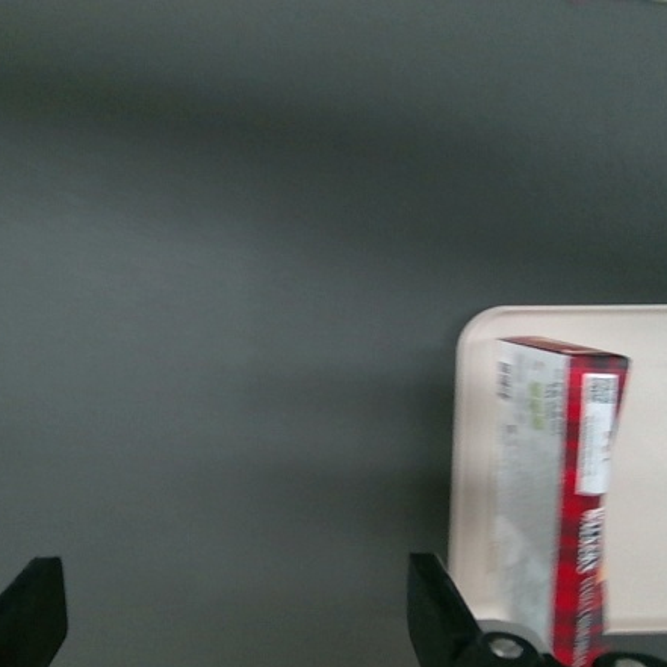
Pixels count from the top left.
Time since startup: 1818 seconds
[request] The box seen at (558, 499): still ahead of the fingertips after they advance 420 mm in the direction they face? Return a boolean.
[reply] false
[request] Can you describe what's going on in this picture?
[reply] A red and white box with a plaid pattern sits on a pale tray with rounded corners at the right. The rest of the view is mostly a plain dark grey surface, with black gripper fingers poking in at the bottom.
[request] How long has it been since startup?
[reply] 1818 seconds
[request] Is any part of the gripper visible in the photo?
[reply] Yes, its black fingers show along the bottom edge.
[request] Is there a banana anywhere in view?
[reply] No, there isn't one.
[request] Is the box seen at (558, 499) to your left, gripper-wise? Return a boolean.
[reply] false
